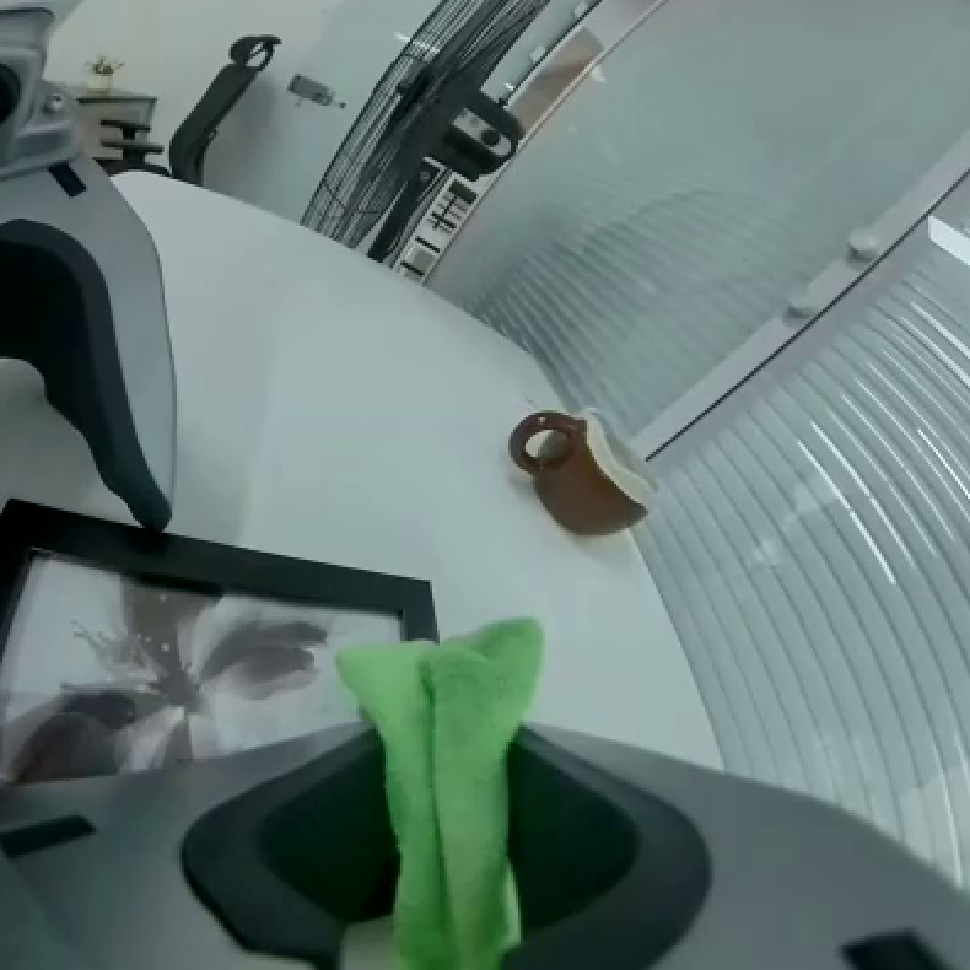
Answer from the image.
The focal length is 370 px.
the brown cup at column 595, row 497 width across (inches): 2.7
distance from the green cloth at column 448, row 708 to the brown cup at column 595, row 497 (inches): 7.9
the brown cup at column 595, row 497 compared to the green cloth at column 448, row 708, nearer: green cloth
